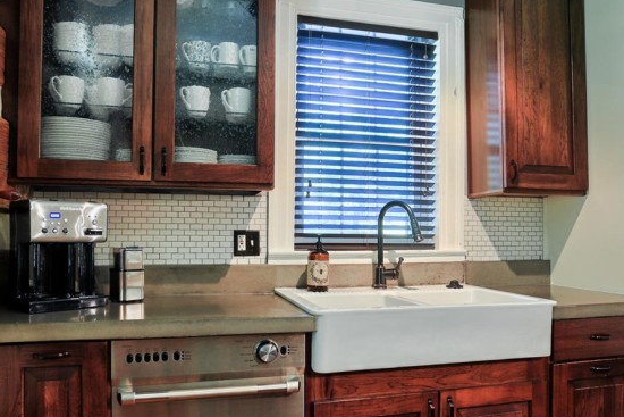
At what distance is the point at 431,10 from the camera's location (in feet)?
8.43

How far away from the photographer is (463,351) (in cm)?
177

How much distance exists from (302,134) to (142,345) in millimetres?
1252

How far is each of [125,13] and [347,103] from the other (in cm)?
105

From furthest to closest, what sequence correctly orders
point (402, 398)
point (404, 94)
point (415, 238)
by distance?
point (404, 94) → point (415, 238) → point (402, 398)

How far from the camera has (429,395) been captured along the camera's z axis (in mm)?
1759

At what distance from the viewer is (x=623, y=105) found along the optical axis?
2.23m

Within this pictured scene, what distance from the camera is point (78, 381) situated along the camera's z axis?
5.13 feet

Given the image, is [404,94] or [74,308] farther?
[404,94]

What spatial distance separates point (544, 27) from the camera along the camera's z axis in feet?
7.79

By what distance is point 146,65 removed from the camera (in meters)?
1.93

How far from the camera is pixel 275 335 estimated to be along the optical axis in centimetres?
168

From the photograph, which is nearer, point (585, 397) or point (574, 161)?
point (585, 397)

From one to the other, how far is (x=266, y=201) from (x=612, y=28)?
177 cm

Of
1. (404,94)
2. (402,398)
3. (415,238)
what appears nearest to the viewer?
(402,398)

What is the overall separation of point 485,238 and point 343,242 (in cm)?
75

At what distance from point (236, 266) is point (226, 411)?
2.42 ft

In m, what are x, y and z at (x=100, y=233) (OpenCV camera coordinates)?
(-0.72, 0.09, 1.79)

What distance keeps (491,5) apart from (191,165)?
5.14ft

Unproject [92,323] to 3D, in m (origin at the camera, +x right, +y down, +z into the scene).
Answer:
(-0.65, 0.34, 1.55)

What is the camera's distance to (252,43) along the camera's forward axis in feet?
6.71

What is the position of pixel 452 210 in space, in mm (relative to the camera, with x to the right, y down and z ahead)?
(709, 12, 2557)

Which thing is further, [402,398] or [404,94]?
[404,94]
